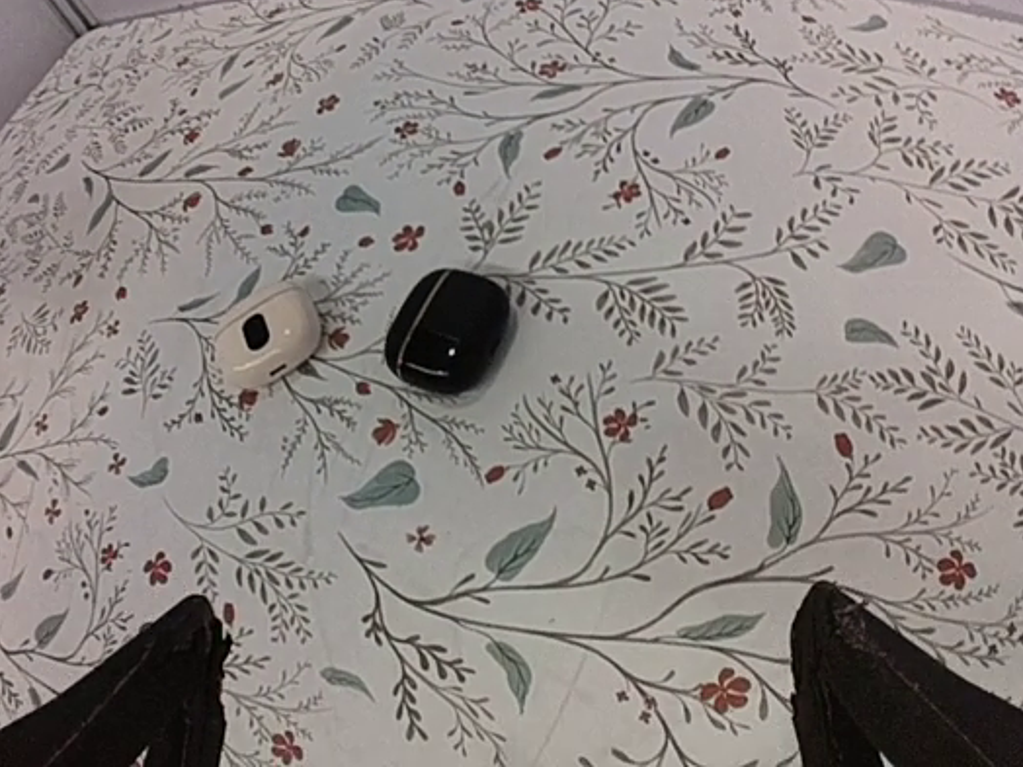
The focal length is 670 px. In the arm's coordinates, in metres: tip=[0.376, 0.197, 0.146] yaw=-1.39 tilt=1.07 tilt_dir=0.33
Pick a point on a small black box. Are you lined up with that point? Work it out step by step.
Small black box: at (446, 336)
Going straight down, the gripper lands at: (610, 665)
Offset right in the picture ≈ -0.051 m
Offset up in the picture ≈ 0.126 m
Picture right, in the arm's axes = (cos(yaw), sin(yaw)) = (cos(-1.39), sin(-1.39)) = (0.180, -0.984)
Picture up, in the arm's axes = (-sin(yaw), cos(yaw)) = (0.984, 0.180)
Move = offset right * picture right + offset up * picture up = -0.051 * (0.180, -0.984) + 0.126 * (0.984, 0.180) = (0.115, 0.073) m
New position = tip + move = (0.376, 0.197) + (0.115, 0.073) = (0.491, 0.270) m
Length of the move = sqrt(0.115^2 + 0.073^2) = 0.136 m
Lined up (within 0.02 m)? 0.136 >= 0.02, so no
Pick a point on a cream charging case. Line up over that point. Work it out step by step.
Cream charging case: at (268, 336)
Going straight down, the gripper lands at: (610, 665)
Offset right in the picture ≈ -0.136 m
Offset up in the picture ≈ 0.139 m
Picture right, in the arm's axes = (cos(yaw), sin(yaw)) = (cos(-1.39), sin(-1.39)) = (0.180, -0.984)
Picture up, in the arm's axes = (-sin(yaw), cos(yaw)) = (0.984, 0.180)
Move = offset right * picture right + offset up * picture up = -0.136 * (0.180, -0.984) + 0.139 * (0.984, 0.180) = (0.112, 0.159) m
New position = tip + move = (0.376, 0.197) + (0.112, 0.159) = (0.488, 0.356) m
Length of the move = sqrt(0.112^2 + 0.159^2) = 0.194 m
Lined up before the move (within 0.02 m)? 0.194 >= 0.02, so no
